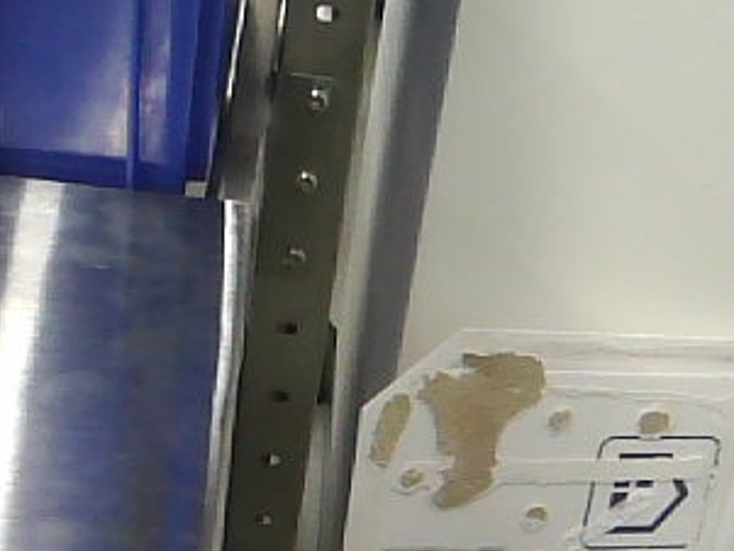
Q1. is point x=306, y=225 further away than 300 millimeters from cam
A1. Yes.

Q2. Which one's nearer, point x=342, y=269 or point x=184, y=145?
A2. Point x=184, y=145.

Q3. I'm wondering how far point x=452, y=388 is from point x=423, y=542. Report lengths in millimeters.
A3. 159 millimeters.

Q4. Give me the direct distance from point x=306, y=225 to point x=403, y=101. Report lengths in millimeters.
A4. 166 millimeters.

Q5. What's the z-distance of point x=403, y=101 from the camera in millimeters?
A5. 855 millimeters.

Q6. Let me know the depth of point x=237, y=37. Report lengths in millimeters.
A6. 697 millimeters.

